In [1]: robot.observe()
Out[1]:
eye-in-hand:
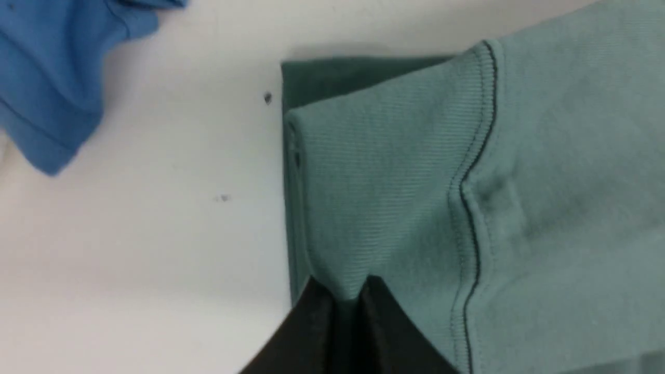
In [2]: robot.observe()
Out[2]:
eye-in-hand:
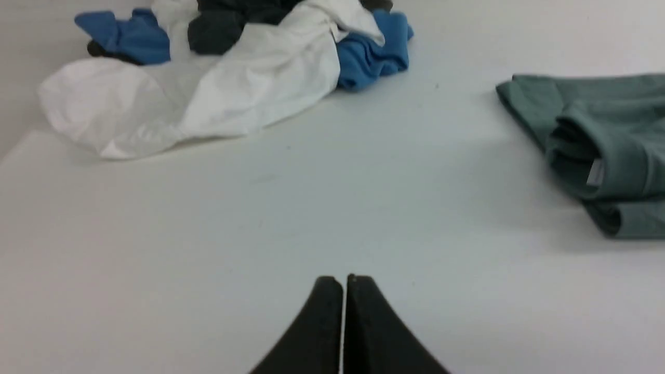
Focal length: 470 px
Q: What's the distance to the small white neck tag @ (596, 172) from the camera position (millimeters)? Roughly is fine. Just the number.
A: 319
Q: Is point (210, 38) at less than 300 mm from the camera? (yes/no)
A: no
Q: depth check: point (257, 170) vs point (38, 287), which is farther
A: point (257, 170)
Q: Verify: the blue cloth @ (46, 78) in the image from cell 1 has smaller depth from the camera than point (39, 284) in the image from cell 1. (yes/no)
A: yes
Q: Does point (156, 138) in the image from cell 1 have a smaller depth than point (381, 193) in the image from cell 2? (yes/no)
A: yes
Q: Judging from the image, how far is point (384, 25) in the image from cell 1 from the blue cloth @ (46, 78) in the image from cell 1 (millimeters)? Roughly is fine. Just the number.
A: 126
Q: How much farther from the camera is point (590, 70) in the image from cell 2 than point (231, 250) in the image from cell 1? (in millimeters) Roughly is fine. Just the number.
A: 309
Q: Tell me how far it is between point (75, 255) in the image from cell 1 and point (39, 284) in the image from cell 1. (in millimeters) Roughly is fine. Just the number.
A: 22
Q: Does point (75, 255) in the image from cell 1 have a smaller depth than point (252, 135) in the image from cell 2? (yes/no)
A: yes
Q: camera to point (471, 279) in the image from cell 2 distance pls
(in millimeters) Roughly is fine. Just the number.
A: 287
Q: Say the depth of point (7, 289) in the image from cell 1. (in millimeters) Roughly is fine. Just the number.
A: 206
